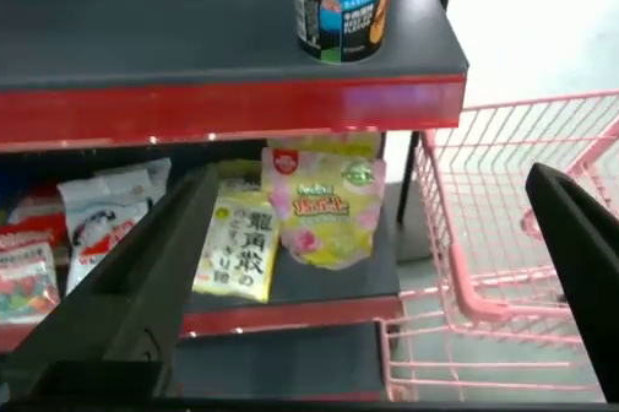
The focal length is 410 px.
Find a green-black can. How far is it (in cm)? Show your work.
Location: (341, 12)
Endpoints: (298, 16), (385, 16)
Apparent size = 385 - 298 = 87 px
Actual size ≈ 5.9 cm
Depth = focal length · actual size / apparent size = 410 · 5.9 / 87 = 27.8 cm
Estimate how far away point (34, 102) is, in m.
0.278
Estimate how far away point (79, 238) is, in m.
0.639
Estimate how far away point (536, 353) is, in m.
1.078
